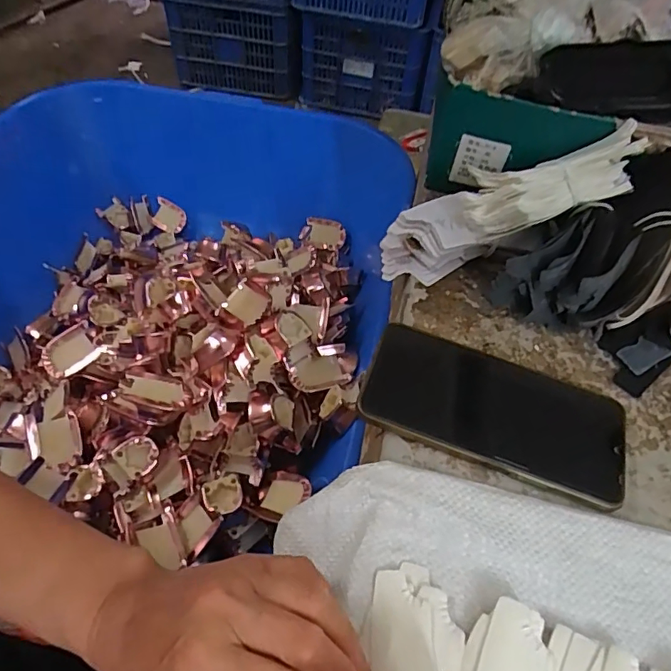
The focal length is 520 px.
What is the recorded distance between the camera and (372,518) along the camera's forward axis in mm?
286

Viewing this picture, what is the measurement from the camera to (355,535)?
289 millimetres

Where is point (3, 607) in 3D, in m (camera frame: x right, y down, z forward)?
(-0.158, 0.129, 0.245)

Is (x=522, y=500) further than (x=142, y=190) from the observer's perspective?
No

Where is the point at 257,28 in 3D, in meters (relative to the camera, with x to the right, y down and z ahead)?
(-0.265, -1.041, 1.748)

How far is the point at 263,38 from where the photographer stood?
5.818ft

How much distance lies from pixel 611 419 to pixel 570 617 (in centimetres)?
14.3

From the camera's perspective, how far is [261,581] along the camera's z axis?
23.8cm

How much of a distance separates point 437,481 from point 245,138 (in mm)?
590

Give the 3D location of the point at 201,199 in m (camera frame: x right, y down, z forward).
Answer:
(-0.215, -0.217, 0.826)

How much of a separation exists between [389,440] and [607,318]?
0.592 ft

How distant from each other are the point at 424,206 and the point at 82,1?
233.8 cm

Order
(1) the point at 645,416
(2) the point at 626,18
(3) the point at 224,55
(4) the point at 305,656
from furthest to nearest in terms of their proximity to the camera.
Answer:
1. (3) the point at 224,55
2. (2) the point at 626,18
3. (1) the point at 645,416
4. (4) the point at 305,656

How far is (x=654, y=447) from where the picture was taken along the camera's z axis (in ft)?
1.083

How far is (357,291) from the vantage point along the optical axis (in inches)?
23.41

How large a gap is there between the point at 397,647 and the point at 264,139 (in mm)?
644

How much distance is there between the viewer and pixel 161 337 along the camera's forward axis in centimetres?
42.3

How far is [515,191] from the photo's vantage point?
0.353m

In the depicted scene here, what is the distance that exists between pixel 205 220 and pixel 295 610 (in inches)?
25.36

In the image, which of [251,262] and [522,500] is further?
[251,262]

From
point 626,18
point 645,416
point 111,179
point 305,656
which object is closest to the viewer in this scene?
point 305,656

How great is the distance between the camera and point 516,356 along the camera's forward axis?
1.196 ft
